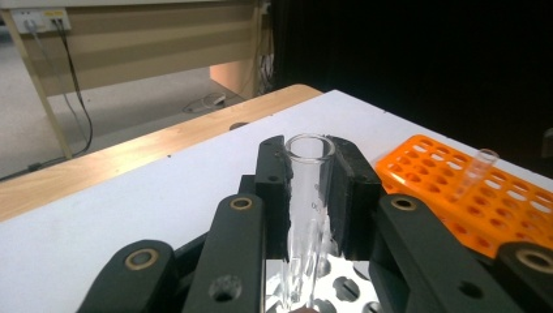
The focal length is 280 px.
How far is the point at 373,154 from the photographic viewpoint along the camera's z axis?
1.447ft

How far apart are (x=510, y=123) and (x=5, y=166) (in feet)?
6.783

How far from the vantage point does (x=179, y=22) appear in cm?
145.1

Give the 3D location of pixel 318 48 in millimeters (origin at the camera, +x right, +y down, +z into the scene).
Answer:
(213, -540, 1415)

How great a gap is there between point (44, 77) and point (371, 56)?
1391 mm

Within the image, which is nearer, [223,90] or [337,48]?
[337,48]

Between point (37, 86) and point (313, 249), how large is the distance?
1.555 m

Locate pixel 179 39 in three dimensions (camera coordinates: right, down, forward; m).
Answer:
(-0.515, -0.621, 1.496)

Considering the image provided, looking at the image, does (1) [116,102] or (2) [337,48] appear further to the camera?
(1) [116,102]

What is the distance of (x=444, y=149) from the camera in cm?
37.8

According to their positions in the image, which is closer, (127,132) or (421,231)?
(421,231)

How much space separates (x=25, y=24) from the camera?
3.516 ft

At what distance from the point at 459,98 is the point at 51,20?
1.575 m

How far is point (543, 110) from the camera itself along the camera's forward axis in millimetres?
835

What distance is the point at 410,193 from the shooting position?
1.021 feet

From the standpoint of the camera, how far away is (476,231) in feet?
0.901

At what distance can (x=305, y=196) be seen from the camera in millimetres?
91

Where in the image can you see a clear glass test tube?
[308,196]
